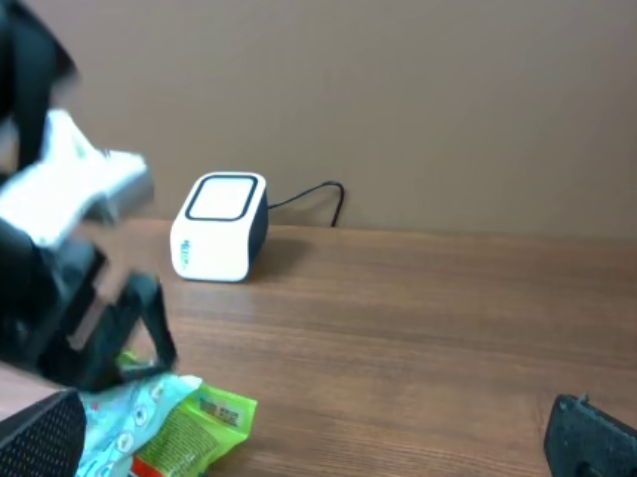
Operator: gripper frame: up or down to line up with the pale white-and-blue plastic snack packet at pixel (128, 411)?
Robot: down
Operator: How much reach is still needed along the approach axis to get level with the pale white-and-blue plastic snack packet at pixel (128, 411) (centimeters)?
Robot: about 14.2 centimeters
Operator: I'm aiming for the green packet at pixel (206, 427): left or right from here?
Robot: left
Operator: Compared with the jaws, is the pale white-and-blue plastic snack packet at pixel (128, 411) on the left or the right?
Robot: left
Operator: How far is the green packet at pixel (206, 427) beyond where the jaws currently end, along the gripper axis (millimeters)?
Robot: about 154 millimeters
